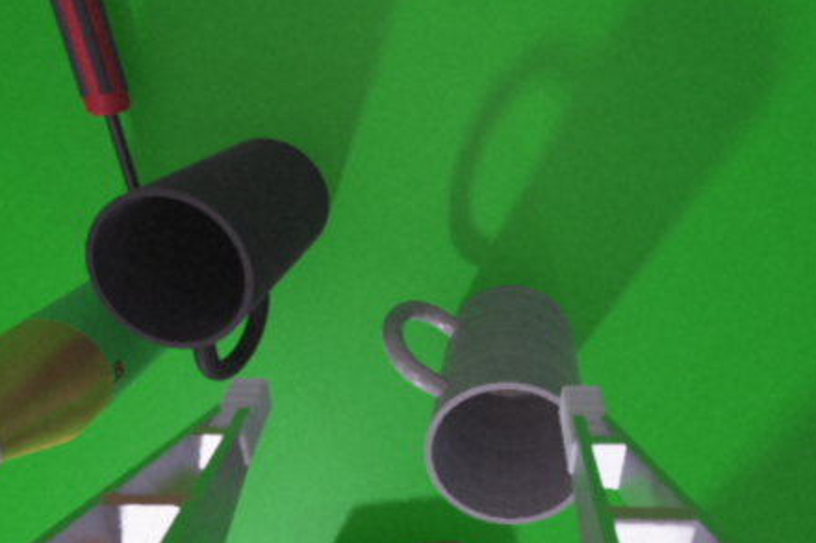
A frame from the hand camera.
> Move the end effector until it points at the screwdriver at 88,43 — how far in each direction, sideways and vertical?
Left by 0.174 meters and up by 0.026 meters.
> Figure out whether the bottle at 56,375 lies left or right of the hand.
Left.
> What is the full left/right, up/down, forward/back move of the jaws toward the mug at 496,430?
Right by 0.026 meters, down by 0.161 meters and forward by 0.155 meters.
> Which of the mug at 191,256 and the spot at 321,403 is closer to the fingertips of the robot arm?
The mug at 191,256.
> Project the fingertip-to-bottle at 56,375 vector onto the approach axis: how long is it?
0.098 meters.
